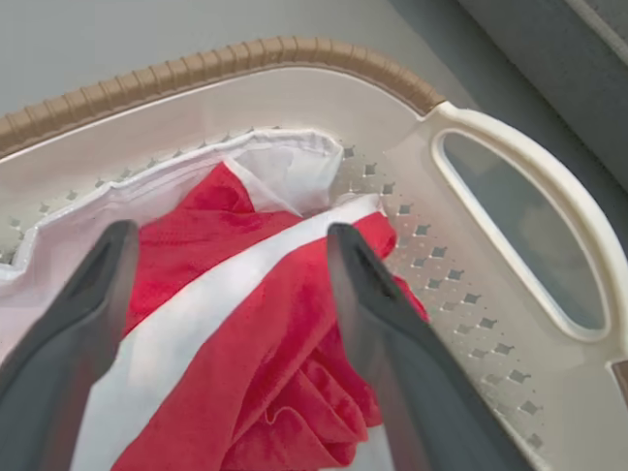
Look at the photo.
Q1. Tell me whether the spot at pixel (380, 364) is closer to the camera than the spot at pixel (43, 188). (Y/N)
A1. Y

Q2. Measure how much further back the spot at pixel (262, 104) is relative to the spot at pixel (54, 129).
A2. 58 mm

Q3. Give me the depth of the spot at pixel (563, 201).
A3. 185 mm

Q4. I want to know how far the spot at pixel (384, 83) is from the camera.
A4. 200 mm

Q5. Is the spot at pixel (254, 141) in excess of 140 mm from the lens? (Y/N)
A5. Y

